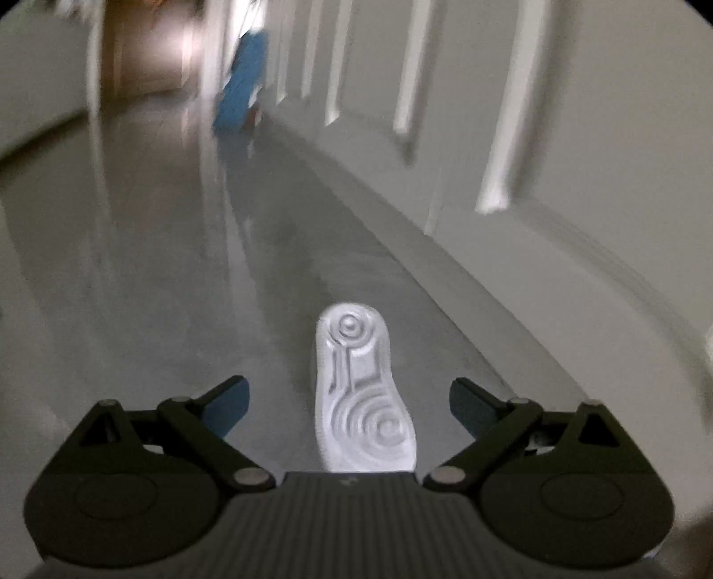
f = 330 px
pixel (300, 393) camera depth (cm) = 27.7
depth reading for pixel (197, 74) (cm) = 211.2
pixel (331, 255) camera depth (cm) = 45.4
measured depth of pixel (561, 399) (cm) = 26.4
